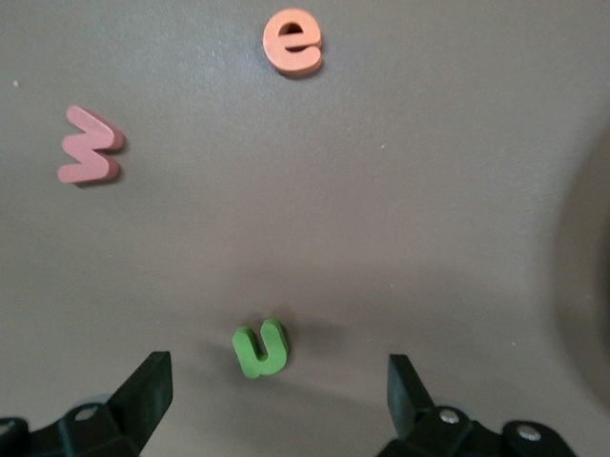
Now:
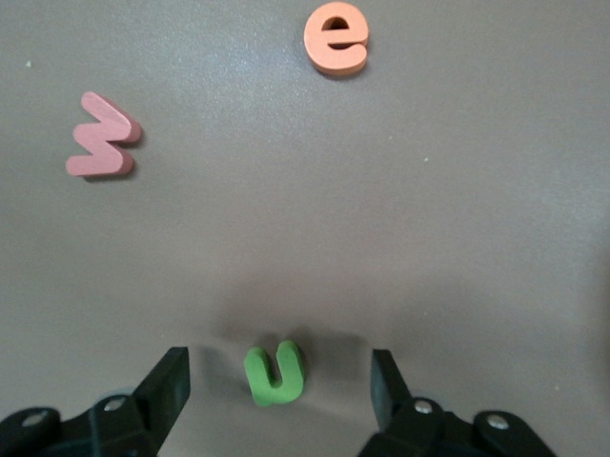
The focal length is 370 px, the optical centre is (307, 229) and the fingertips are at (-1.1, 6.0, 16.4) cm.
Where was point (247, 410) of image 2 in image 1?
[238, 383]
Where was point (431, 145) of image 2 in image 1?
[386, 133]
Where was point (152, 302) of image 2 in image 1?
[145, 292]
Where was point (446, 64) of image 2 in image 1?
[394, 58]
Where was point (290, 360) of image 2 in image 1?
[274, 336]
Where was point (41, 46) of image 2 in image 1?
[25, 66]
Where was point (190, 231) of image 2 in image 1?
[175, 226]
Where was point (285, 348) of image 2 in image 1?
[268, 326]
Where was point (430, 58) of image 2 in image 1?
[379, 54]
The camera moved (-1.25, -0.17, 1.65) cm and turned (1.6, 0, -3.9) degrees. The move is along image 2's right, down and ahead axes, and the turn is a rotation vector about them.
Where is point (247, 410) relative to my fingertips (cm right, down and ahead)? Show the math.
Match in image 1: (238, 383)
Lens distortion: small
Corrected for the turn = (238, 383) rotated by (-1.6, 0, 3.9) degrees = (226, 390)
Parallax in x = 226 - 247 = -21 px
Pixels from centre = 226 - 307 = -81 px
Depth = (focal length * move right - pixels from centre * move ahead) / parallax = (370 * (-1.25) - (-81) * 1.65) / (-21) = (-462.5 - (-133.65)) / (-21) = -328.85 / (-21) = 15.7 cm
Right of the camera = (x - centre x) * depth / focal length = (247 - 307) * 15.7 / 370 = -2.5 cm
Down from the camera = (y - centre y) * depth / focal length = (410 - 229) * 15.7 / 370 = 7.7 cm
From the fingertips = (right, down, depth) - fingertips = (-2.5, 7.7, 15.7) - (-1.1, 6.0, 16.4) = (-1.4, 1.7, -0.7) cm
Between the fingers? maybe
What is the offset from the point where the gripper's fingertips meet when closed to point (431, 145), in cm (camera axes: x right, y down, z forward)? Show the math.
Match in image 1: (386, 133)
Lens distortion: small
Corrected for the turn = (386, 133) rotated by (-1.6, 0, 3.9) degrees = (391, 149)
Parallax in x = 391 - 431 = -40 px
Pixels from centre = 391 - 307 = 84 px
Depth = (focal length * move right - pixels from centre * move ahead) / parallax = (370 * (-1.25) - 84 * 1.65) / (-40) = (-462.5 - 138.6) / (-40) = -601.1 / (-40) = 15.0 cm
Right of the camera = (x - centre x) * depth / focal length = (431 - 307) * 15.0 / 370 = 5.0 cm
Down from the camera = (y - centre y) * depth / focal length = (145 - 229) * 15.0 / 370 = -3.4 cm
From the fingertips = (right, down, depth) - fingertips = (5.0, -3.4, 15.0) - (-1.1, 6.0, 16.4) = (6.1, -9.4, -1.4) cm
Between the fingers? no
